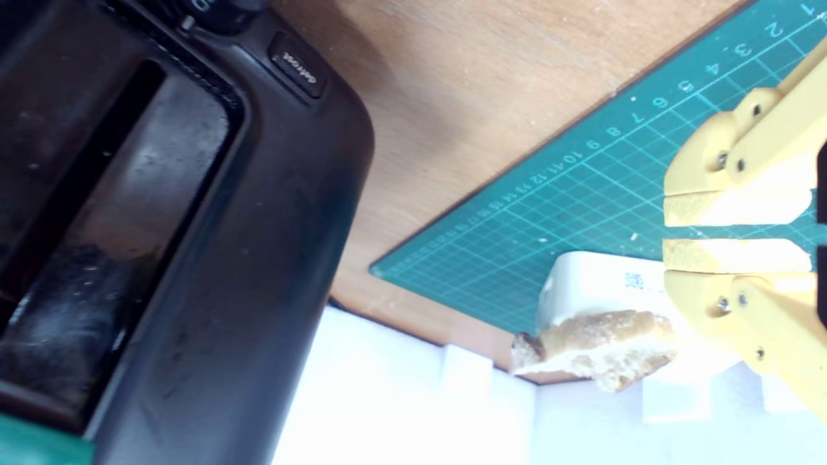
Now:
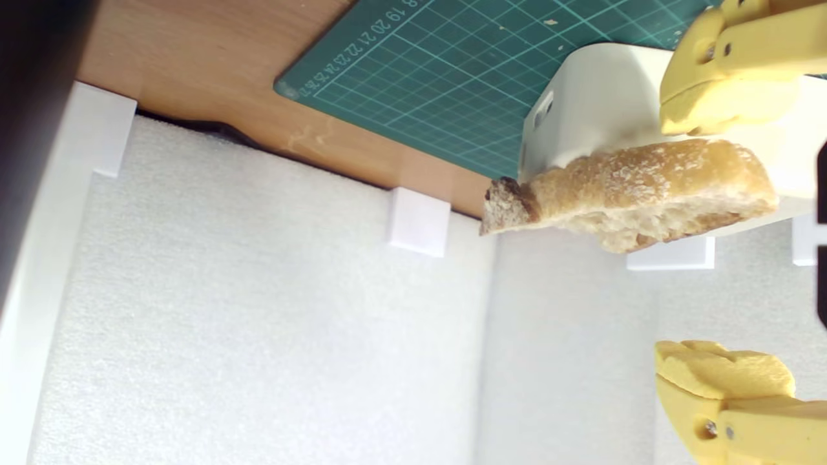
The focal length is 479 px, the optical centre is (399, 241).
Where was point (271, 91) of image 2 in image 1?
[366, 272]
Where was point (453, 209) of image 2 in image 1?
[495, 365]
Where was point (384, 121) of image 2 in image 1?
[441, 293]
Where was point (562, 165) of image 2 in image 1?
[557, 324]
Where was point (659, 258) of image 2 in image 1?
[668, 409]
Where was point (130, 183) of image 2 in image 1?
hidden
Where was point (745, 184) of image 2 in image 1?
[657, 335]
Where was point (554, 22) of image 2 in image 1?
[545, 239]
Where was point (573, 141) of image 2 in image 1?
[563, 309]
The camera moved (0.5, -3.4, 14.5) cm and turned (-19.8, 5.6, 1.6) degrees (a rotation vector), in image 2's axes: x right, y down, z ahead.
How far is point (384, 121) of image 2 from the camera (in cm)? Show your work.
Same point in image 1: (441, 293)
Lens distortion: small
Without the rotation = (441, 293) rotated by (19.8, -5.6, -1.6) degrees = (393, 125)
Shift in x = 393 - 384 = 9 px, too small to triangulate
Depth by eye ~ 37.0 cm
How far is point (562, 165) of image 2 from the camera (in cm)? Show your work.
Same point in image 1: (557, 324)
Lens distortion: small
Without the rotation = (557, 324) rotated by (19.8, -5.6, -1.6) degrees = (506, 153)
Shift in x = 506 - 562 = -56 px
Pixels from centre = 506 - 399 = 107 px
Depth = (focal length * move right - pixels from centre * move ahead) / shift = (479 * 0.5 - 107 * 14.5) / (-56) = (239.5 - 1551.5) / (-56) = -1312 / (-56) = 23.4 cm
